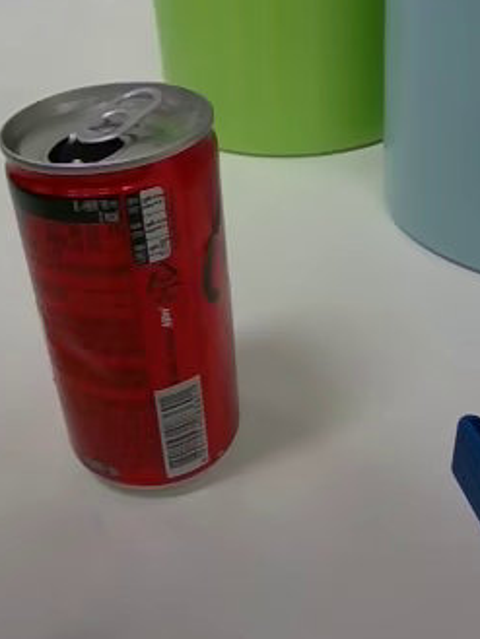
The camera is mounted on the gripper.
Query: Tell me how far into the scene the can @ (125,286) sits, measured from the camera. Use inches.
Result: 6.9 in
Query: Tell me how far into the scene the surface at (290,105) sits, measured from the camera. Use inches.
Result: 14.8 in
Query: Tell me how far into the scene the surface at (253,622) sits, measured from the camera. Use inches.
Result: 7.4 in
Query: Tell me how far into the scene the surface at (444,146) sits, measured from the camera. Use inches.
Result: 11.2 in
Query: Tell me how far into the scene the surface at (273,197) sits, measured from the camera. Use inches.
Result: 14.2 in
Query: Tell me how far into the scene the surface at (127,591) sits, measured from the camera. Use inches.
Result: 7.7 in
